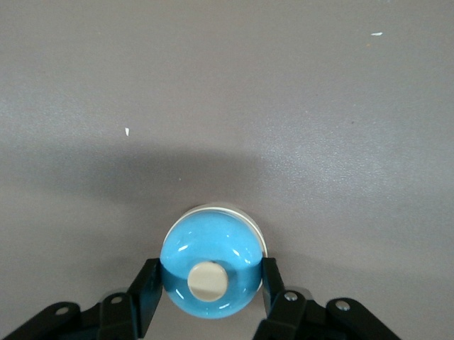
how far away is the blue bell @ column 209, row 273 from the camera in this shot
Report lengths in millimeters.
Roughly 128 mm.
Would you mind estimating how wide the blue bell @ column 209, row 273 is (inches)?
Roughly 2.1 in.
